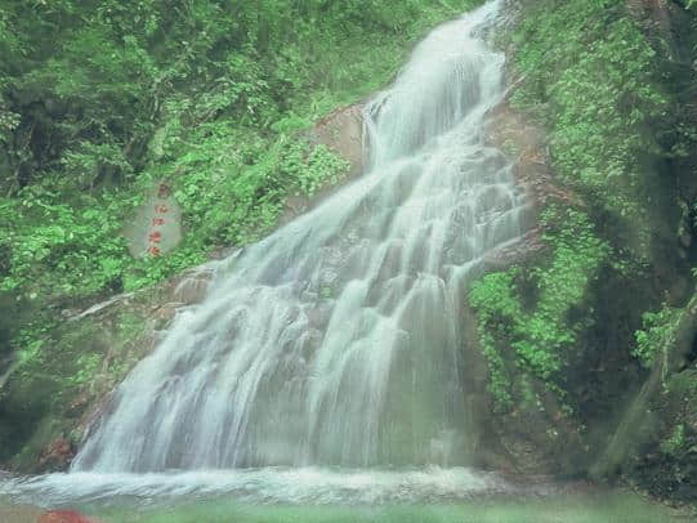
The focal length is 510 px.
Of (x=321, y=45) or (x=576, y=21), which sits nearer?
(x=576, y=21)

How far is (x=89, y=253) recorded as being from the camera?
7627 mm

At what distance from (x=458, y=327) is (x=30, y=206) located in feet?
22.5

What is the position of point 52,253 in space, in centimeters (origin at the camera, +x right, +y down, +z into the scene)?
(-438, -12, 738)

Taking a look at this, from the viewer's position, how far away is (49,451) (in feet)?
18.1

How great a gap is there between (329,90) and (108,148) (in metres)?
4.69

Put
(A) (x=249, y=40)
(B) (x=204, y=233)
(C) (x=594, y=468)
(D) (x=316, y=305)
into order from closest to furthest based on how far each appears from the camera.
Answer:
(C) (x=594, y=468) → (D) (x=316, y=305) → (B) (x=204, y=233) → (A) (x=249, y=40)

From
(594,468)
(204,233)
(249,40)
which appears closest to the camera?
(594,468)

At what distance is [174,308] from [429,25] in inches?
406

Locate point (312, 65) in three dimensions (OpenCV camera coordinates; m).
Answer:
(-0.80, -4.31, 11.14)

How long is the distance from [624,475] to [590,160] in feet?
12.6

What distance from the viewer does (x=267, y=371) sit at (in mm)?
5968

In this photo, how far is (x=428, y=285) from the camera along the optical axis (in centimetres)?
638

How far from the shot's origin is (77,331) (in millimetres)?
6575

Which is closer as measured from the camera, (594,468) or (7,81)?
(594,468)

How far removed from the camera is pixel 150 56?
31.4ft

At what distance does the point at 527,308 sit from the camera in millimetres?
5744

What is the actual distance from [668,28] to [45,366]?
9438 mm

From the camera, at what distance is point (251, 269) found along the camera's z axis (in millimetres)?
7340

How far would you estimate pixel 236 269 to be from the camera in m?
7.35

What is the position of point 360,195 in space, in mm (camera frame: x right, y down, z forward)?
(186, -1080, 8281)

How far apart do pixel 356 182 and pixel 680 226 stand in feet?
15.5
